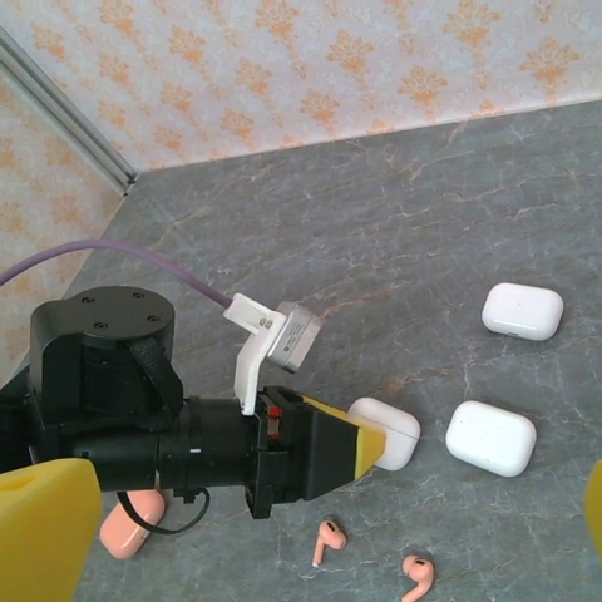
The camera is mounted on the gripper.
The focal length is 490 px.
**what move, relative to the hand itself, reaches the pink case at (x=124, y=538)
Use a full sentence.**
The move that takes the tool tip to the pink case at (x=124, y=538), in its own frame, is 18.6 centimetres to the left, 29.8 centimetres down and 21.7 centimetres forward.

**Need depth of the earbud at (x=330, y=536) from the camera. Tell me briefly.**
The earbud at (x=330, y=536) is at a depth of 35.8 centimetres.

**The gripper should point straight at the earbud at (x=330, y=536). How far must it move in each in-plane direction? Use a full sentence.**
Lining the jaws up with the earbud at (x=330, y=536) requires a translation of 0.7 centimetres to the left and 24.2 centimetres down.

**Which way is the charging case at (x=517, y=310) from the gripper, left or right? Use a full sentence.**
From the hand's current position, the charging case at (x=517, y=310) is to the right.

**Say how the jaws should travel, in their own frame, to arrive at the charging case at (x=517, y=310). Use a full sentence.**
Shift 14.2 centimetres to the right, 10.9 centimetres down and 27.9 centimetres forward.

